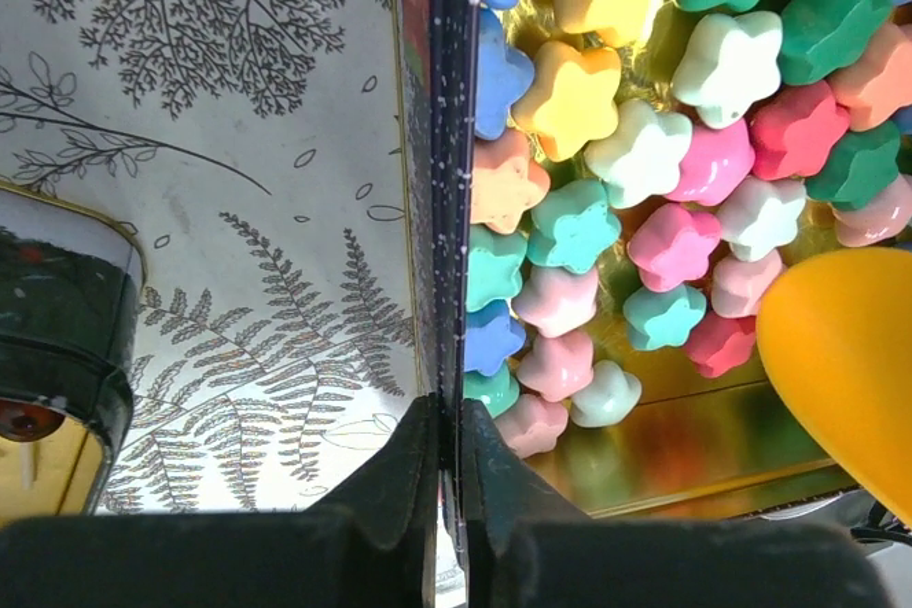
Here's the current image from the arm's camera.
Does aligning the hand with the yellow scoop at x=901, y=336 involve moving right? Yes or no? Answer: Yes
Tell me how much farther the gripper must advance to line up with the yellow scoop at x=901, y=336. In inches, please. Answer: Around 0.4 inches
